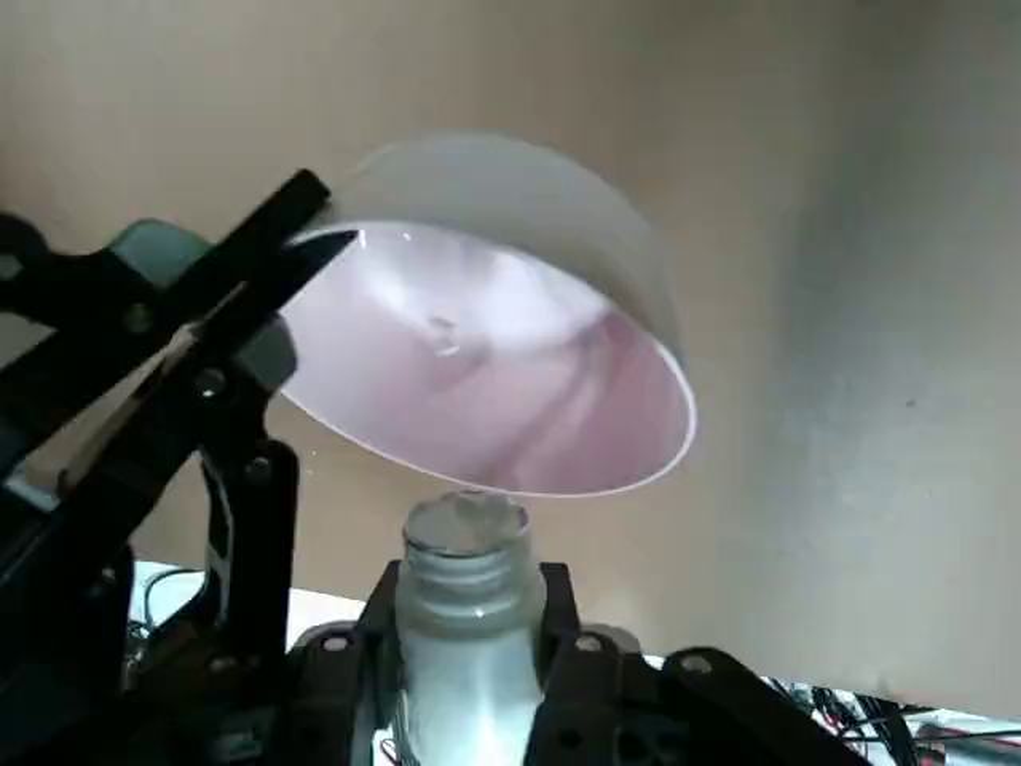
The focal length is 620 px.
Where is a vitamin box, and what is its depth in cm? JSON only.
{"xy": [463, 613], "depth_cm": 11.7}
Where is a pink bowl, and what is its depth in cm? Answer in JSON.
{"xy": [487, 361], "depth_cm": 20.7}
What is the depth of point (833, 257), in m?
0.316
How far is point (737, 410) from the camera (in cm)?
38.3
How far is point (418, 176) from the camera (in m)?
0.117
